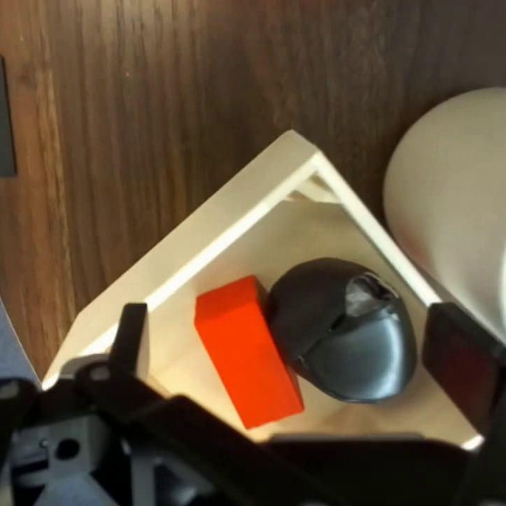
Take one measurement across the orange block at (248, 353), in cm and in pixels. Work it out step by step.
True size ≈ 2.7 cm
Endpoints: (214, 366), (275, 344)
Apparent size = √((275 - 214)² + (366 - 344)²) = 65 px
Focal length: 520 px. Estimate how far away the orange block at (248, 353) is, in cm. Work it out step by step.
Depth = focal length × true size / apparent size = 520 × 2.7 / 65 = 21.6 cm
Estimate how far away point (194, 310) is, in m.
0.24
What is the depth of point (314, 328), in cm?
19.0
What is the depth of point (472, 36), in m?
0.20
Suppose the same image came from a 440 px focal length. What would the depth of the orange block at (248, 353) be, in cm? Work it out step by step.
Depth = focal length × true size / apparent size = 440 × 2.7 / 65 = 18.3 cm
